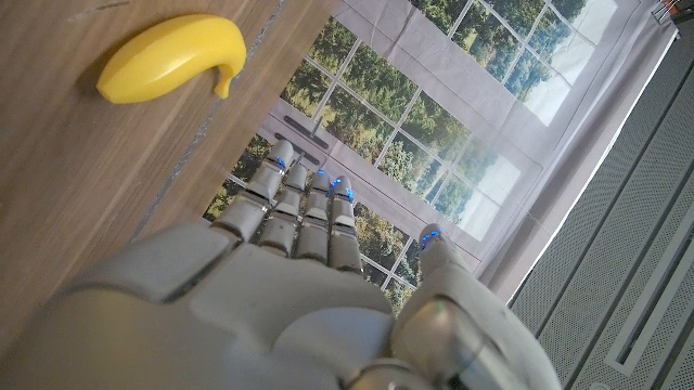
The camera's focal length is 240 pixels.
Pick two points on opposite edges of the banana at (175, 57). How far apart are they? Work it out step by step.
Actual size ≈ 12.2 cm
Edges: (107, 61), (246, 54)
Size in pixels = sqrt((246 - 107)^2 + (61 - 54)^2) = 139 px
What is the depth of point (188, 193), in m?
0.42
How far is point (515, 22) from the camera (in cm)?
68.6
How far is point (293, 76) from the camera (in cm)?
60.3
